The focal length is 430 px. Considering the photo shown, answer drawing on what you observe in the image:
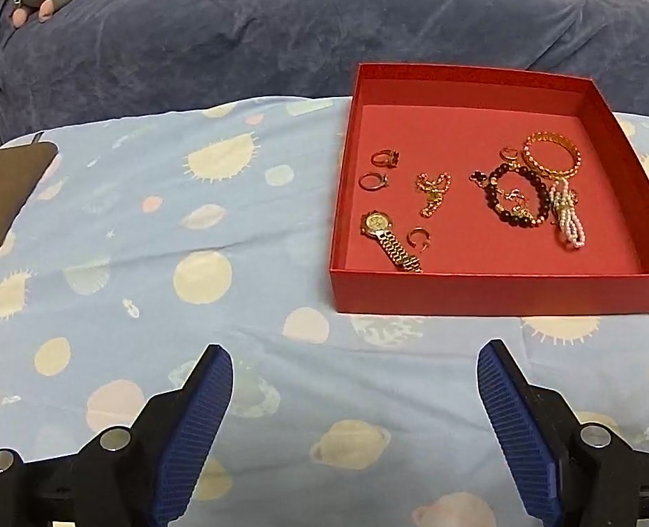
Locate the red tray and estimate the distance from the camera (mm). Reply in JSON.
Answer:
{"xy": [502, 294], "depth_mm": 247}

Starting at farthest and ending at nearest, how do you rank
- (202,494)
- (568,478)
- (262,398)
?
(262,398) > (202,494) > (568,478)

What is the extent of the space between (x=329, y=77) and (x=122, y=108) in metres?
0.483

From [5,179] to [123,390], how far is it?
12.67 inches

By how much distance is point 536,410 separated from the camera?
0.082m

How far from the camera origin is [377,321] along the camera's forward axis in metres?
0.278

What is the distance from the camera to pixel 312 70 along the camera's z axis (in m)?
0.796

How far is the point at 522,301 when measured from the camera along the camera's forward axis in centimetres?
25.1

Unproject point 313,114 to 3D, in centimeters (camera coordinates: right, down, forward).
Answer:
(-1.2, -14.8, 41.5)

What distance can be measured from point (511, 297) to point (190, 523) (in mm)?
236

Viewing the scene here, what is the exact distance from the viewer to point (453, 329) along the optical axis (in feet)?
0.883

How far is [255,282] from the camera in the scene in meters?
0.303

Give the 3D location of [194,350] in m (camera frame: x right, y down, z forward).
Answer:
(-0.087, 0.058, 0.275)

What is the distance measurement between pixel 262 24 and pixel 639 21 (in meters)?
0.798

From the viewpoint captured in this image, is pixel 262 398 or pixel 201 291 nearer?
pixel 262 398

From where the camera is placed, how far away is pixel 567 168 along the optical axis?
1.118 ft

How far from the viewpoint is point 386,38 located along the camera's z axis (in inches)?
29.03

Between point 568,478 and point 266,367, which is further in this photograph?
point 266,367

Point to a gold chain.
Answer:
[433,193]
